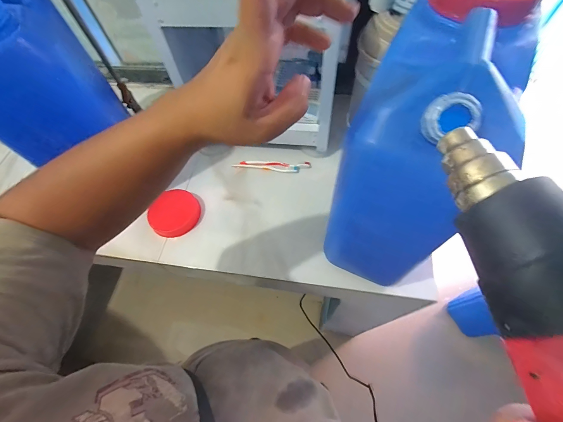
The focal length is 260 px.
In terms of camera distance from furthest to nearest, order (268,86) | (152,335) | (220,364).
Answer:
(152,335) > (220,364) > (268,86)

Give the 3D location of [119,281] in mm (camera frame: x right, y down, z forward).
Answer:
(-893, 390, 1444)

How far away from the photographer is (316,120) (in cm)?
65.3

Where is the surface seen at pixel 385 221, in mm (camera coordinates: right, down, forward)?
(151, 16, 381)

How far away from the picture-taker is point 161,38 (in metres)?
0.510

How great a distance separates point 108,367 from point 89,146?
197mm

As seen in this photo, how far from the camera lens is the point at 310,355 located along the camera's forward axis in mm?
1258

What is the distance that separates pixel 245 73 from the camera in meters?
0.179

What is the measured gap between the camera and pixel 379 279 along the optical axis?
497mm

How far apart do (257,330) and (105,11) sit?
149.6cm

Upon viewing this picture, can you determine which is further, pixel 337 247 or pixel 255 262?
pixel 255 262

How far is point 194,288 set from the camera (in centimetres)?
155.8

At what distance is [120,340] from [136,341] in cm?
7.8

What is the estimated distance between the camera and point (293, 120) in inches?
8.41

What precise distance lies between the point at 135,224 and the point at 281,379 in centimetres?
47.3

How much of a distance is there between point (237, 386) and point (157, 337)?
140.2 centimetres

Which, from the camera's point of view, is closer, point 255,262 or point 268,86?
point 268,86

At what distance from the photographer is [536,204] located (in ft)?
0.442

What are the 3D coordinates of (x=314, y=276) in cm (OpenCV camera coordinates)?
(7.1, 13.9, 55.6)

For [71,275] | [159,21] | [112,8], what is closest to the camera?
[71,275]

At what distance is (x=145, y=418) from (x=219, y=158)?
0.594 m

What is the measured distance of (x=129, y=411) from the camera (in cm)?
19.3

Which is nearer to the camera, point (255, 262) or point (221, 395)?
point (221, 395)
